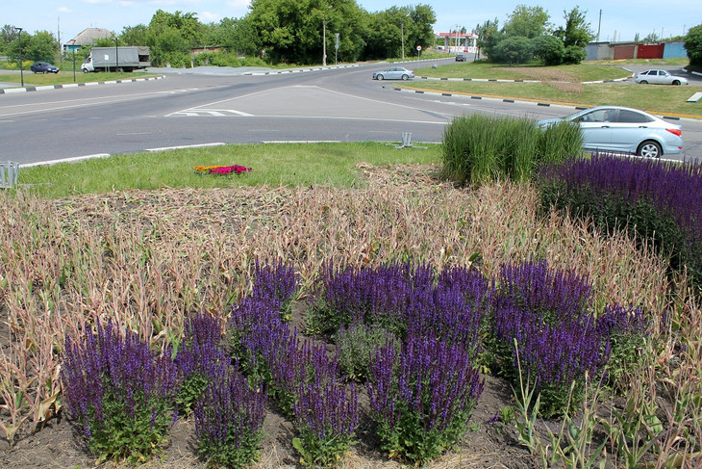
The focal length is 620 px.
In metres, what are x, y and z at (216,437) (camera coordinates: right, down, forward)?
(-0.56, 0.85, 2.60)

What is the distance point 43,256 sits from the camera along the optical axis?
455 centimetres

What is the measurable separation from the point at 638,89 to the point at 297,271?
29.3m

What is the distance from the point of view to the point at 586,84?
33562mm

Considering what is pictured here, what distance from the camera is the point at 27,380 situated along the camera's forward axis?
309 cm

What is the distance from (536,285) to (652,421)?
3.88ft

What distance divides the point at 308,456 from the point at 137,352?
0.93m

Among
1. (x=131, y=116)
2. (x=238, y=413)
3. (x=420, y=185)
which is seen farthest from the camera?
(x=131, y=116)

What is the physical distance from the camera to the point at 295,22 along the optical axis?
70312 millimetres

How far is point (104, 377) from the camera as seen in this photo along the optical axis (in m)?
2.82

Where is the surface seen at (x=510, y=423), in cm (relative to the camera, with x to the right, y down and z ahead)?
(78, 92, 303)

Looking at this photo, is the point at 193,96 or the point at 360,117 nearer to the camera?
the point at 360,117

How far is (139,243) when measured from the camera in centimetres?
471

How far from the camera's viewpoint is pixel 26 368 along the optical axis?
338 centimetres

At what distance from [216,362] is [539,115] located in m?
20.6

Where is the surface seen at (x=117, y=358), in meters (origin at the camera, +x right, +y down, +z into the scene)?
(-1.06, 0.56, 2.81)

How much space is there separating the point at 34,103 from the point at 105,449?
23357 mm

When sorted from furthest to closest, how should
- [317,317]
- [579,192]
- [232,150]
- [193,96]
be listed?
1. [193,96]
2. [232,150]
3. [579,192]
4. [317,317]

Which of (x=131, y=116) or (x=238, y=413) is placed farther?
(x=131, y=116)

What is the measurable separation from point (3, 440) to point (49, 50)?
68.3 m

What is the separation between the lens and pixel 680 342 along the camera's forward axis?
3588mm

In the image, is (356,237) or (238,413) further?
(356,237)

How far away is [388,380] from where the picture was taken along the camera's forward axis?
9.23ft
